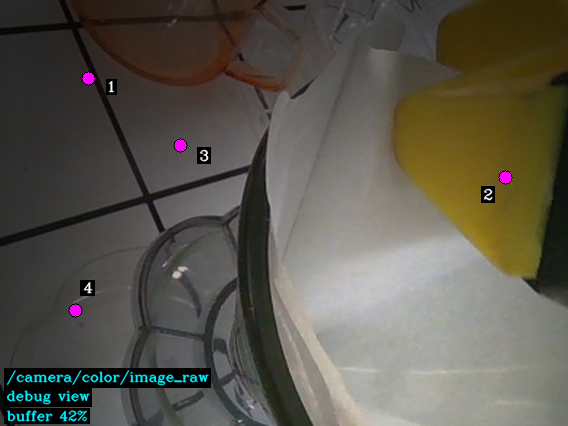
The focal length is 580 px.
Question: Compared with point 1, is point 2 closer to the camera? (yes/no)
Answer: yes

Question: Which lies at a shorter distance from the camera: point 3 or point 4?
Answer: point 4

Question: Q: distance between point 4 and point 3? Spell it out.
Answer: one hundred nine millimetres

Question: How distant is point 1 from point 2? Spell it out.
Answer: two hundred fifty-two millimetres

